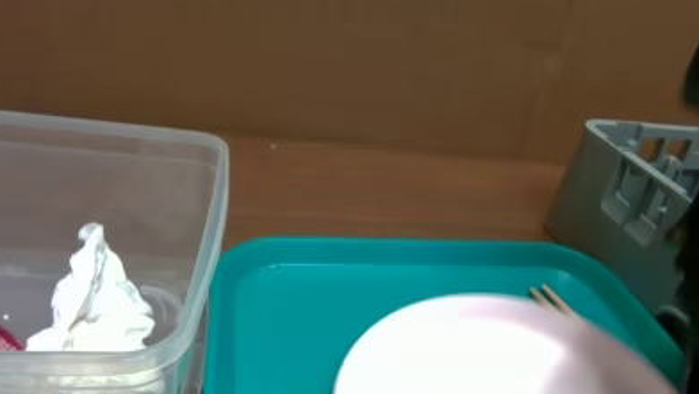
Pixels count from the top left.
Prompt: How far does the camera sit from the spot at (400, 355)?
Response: Approximately 33.8cm

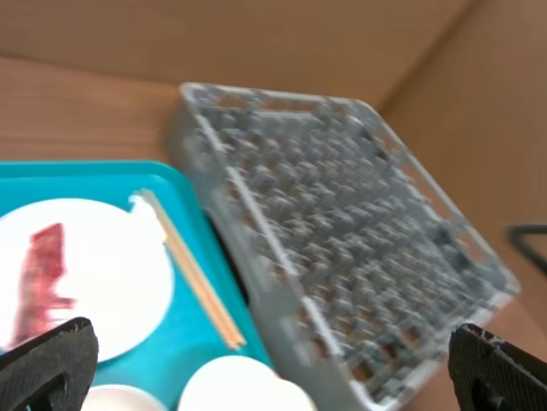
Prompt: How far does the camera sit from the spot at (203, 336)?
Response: Approximately 42.5cm

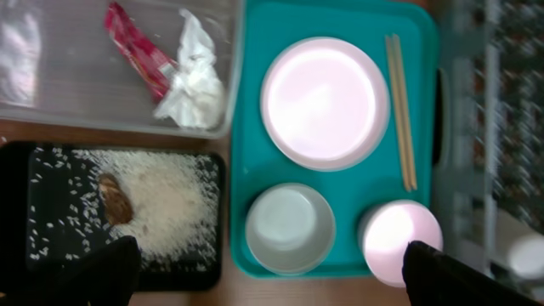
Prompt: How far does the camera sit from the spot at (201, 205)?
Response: Approximately 39.0cm

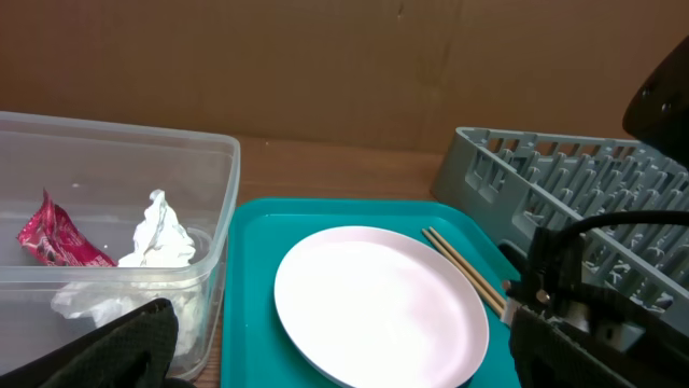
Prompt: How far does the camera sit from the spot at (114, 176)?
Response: Approximately 32.6cm

